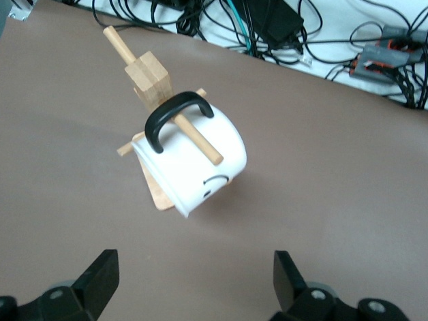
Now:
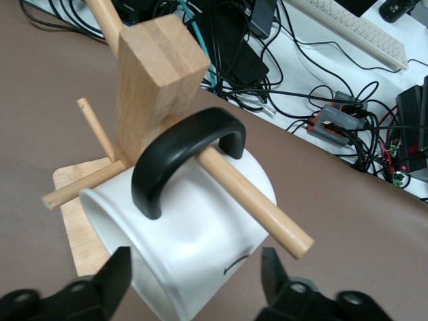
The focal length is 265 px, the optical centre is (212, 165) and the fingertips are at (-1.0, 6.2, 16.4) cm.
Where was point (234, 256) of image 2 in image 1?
[210, 174]
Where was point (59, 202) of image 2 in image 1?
[125, 151]
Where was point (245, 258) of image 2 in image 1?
[222, 178]
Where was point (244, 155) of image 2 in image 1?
[215, 114]
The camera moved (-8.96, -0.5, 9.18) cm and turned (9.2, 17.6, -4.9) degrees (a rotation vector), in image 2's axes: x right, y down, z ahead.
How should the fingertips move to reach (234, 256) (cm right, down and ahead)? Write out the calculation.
Match in image 1: (210, 174)
Lens distortion: small
Corrected for the turn = (210, 174) rotated by (-9.2, -17.6, 4.9) degrees = (122, 215)
Shift in x = 122 - 234 = -112 px
Pixels from centre = 122 - 212 = -90 px
Depth = (focal length * move right - pixels from centre * move ahead) / shift = (265 * (-8.96) - (-90) * 9.18) / (-112) = (-2374.4 - (-826.2)) / (-112) = -1548.2 / (-112) = 13.8 cm
Right of the camera = (x - centre x) * depth / focal length = (234 - 212) * 13.8 / 265 = 1.1 cm
Down from the camera = (y - centre y) * depth / focal length = (256 - 165) * 13.8 / 265 = 4.7 cm
From the fingertips = (right, down, depth) - fingertips = (1.1, 4.7, 13.8) - (-1.0, 6.2, 16.4) = (2.1, -1.5, -2.6) cm
If I closed now, would that point be between the fingertips? maybe
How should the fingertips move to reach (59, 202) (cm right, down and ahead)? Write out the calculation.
Match in image 1: (125, 151)
Lens distortion: small
Corrected for the turn = (125, 151) rotated by (-9.2, -17.6, 4.9) degrees = (21, 183)
Shift in x = 21 - 59 = -38 px
Pixels from centre = 21 - 212 = -191 px
Depth = (focal length * move right - pixels from centre * move ahead) / shift = (265 * (-8.96) - (-191) * 9.18) / (-38) = (-2374.4 - (-1753.38)) / (-38) = -621.02 / (-38) = 16.3 cm
Right of the camera = (x - centre x) * depth / focal length = (59 - 212) * 16.3 / 265 = -9.4 cm
Down from the camera = (y - centre y) * depth / focal length = (202 - 165) * 16.3 / 265 = 2.3 cm
From the fingertips = (right, down, depth) - fingertips = (-9.4, 2.3, 16.3) - (-1.0, 6.2, 16.4) = (-8.4, -3.9, -0.1) cm
If I closed now, would that point be between the fingertips? no
